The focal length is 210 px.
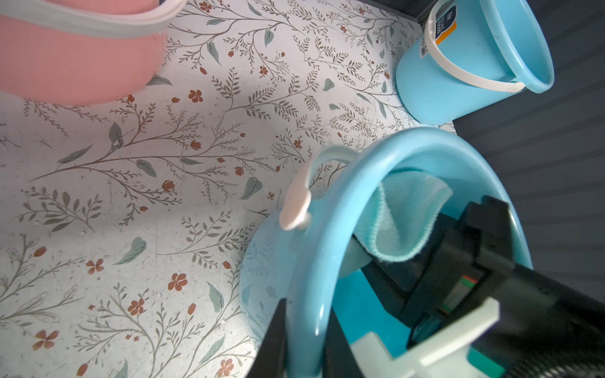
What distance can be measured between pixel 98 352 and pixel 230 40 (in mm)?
353

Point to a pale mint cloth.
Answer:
[402,213]

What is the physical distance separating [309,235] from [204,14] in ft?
1.138

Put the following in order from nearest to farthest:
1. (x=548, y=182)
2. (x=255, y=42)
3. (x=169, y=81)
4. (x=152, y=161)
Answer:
(x=152, y=161), (x=169, y=81), (x=255, y=42), (x=548, y=182)

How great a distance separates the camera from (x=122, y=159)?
8.38 inches

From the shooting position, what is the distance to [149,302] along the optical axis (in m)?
0.199

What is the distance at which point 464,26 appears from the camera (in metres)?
0.323

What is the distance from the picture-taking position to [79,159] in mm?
198

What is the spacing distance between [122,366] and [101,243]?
3.97 inches

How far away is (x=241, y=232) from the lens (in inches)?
9.85

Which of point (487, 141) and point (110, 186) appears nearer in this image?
point (110, 186)

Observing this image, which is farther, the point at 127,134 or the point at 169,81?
the point at 169,81

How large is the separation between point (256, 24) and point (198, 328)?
0.385 metres

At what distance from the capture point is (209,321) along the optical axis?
0.713 ft

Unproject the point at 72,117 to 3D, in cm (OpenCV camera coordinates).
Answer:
(-21.9, -6.3, 20.2)

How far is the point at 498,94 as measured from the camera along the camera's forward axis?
1.131 feet

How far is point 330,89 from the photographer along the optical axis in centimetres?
36.8

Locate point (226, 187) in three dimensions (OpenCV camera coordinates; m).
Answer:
(-0.090, -0.001, 0.253)
